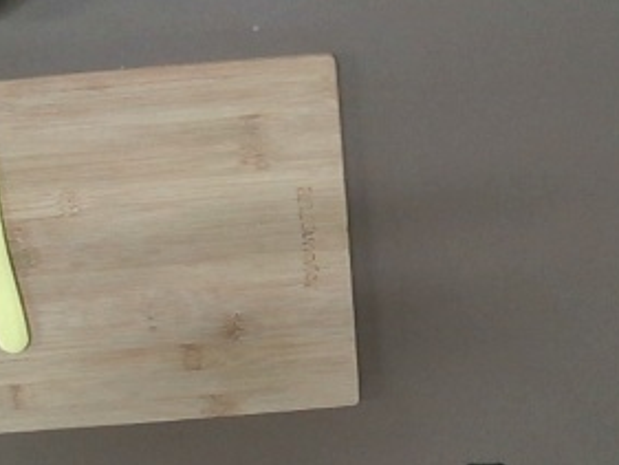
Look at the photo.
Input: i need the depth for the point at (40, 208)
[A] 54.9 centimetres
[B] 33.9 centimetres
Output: A
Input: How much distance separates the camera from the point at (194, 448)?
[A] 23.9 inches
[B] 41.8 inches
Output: A
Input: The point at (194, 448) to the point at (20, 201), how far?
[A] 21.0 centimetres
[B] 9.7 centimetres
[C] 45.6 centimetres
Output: A
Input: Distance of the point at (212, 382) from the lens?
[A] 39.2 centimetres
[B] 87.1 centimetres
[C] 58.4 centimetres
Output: C
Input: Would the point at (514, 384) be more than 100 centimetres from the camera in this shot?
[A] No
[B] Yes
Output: A
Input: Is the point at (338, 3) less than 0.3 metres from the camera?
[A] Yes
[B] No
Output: B
